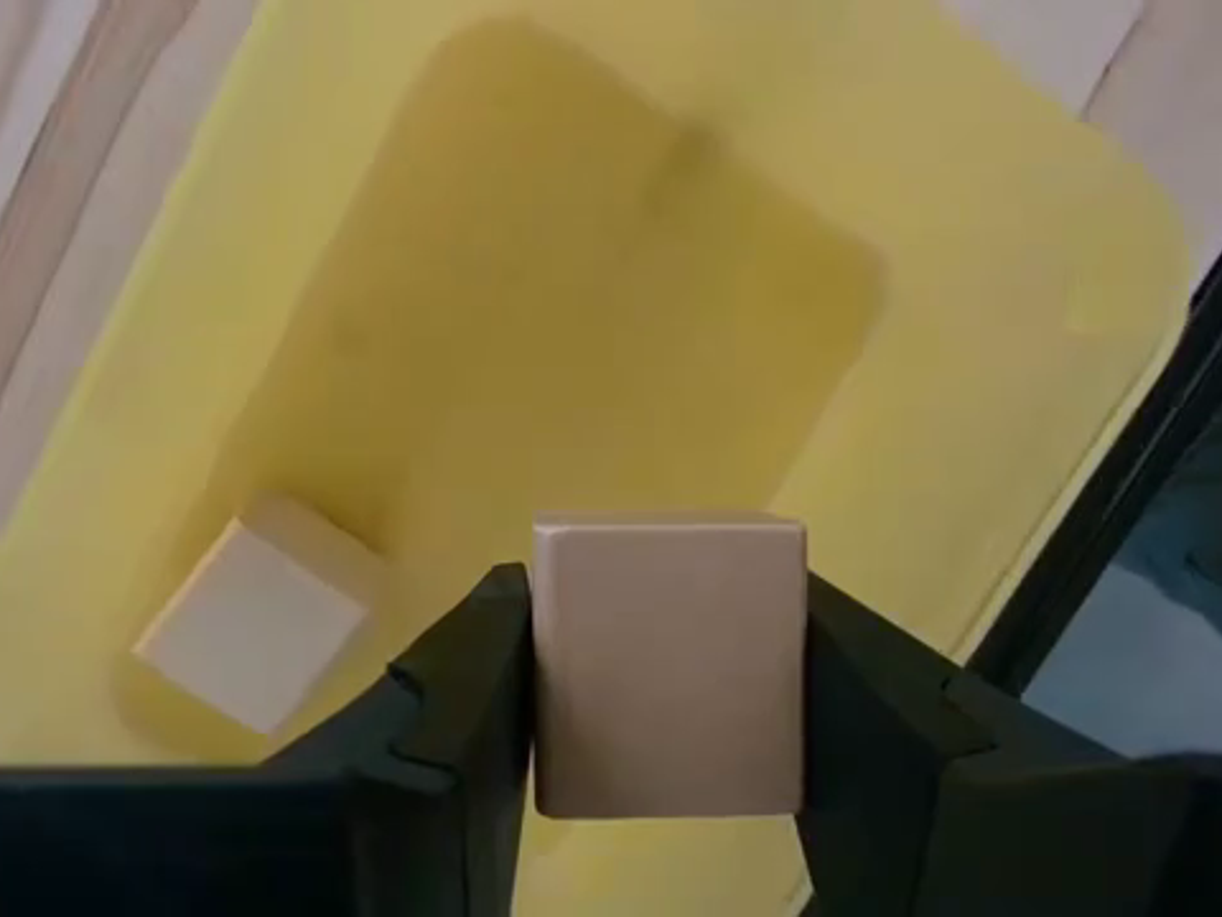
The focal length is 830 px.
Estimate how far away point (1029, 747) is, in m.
0.063
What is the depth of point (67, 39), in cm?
14.5
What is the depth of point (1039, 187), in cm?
18.0
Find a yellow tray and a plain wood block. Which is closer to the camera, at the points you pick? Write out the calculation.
Yellow tray: pixel (520, 332), depth ~ 16.8 cm
Plain wood block: pixel (668, 648), depth ~ 8.5 cm
Depths: 8.5 < 16.8
Closer to the camera: plain wood block
